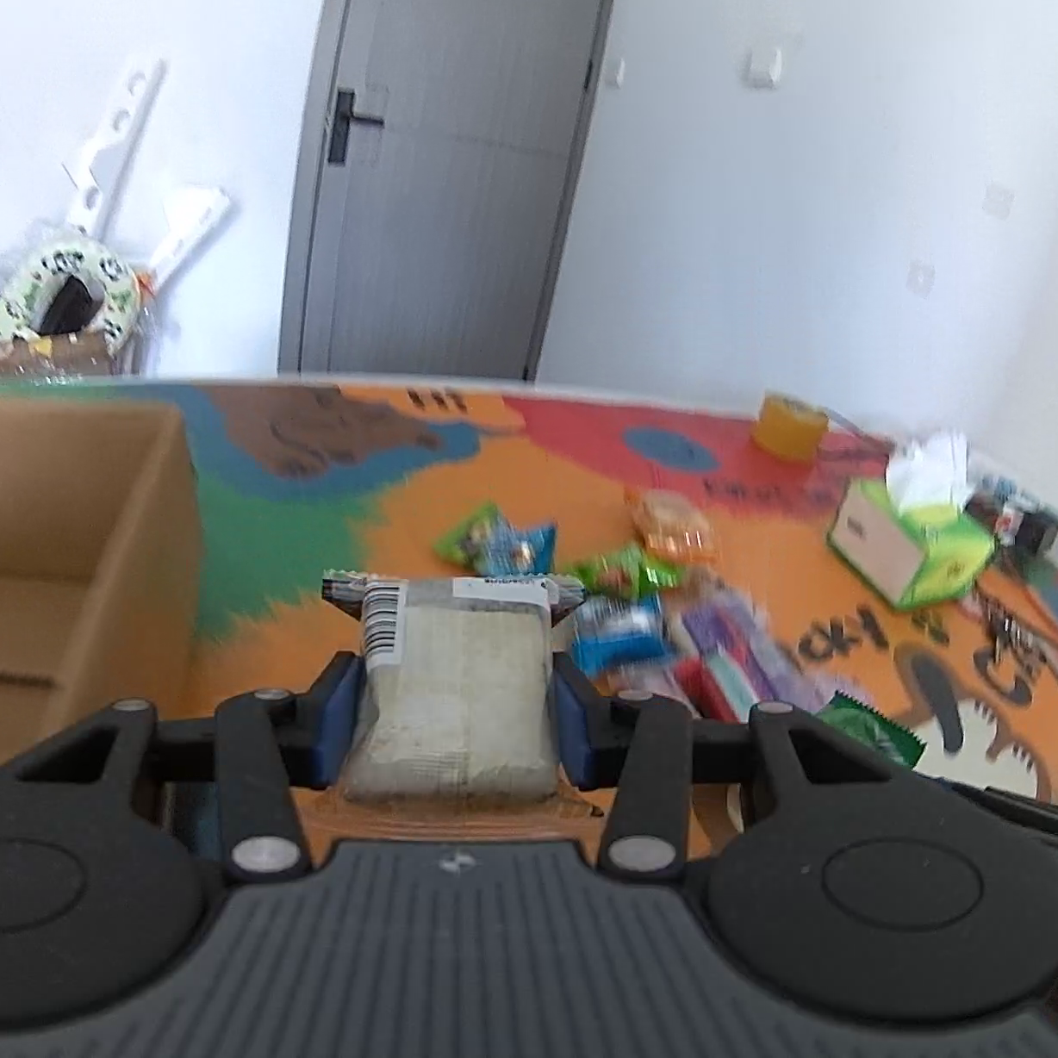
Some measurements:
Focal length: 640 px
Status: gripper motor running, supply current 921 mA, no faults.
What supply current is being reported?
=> The reported supply current is 921 mA.
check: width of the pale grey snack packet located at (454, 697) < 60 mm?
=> Yes.
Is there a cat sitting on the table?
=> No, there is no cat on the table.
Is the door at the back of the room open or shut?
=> Shut
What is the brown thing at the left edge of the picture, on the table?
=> A cardboard box
